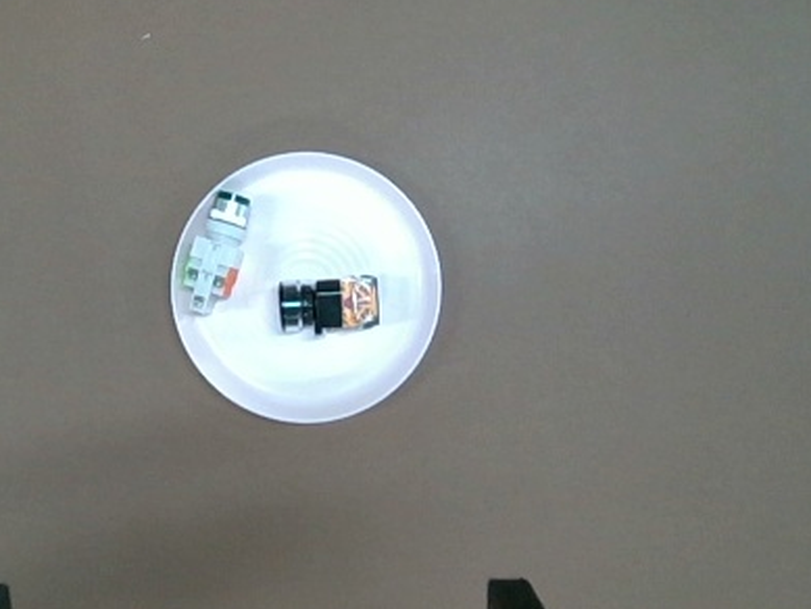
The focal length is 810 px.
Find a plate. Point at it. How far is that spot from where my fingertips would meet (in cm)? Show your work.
Where the fingertips would meet: pixel (249, 597), depth ≈ 16.4 cm
Plate: pixel (303, 388), depth ≈ 56.4 cm
Forward = object depth − fingertip depth = 56.4 − 16.4 = 40.0 cm
Right of the fingertips ≈ 1.1 cm
Down from the fingertips ≈ 0.0 cm
Distance = √(forward² + right² + down²) = √(40.0² + 1.1² + 0.0²) = 40.0 cm
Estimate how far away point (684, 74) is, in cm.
54.8
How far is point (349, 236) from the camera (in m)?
0.562
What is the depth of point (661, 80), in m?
0.549
